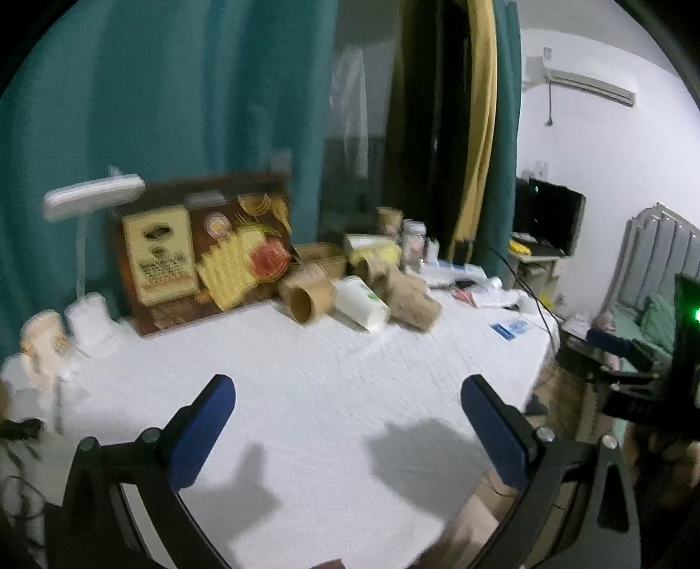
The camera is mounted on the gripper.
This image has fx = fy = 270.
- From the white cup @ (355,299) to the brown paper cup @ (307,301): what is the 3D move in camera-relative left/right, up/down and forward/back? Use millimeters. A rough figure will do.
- left by 87 millimetres, down by 4 millimetres, forward by 29 millimetres
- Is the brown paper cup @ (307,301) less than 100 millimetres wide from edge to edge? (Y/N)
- Y
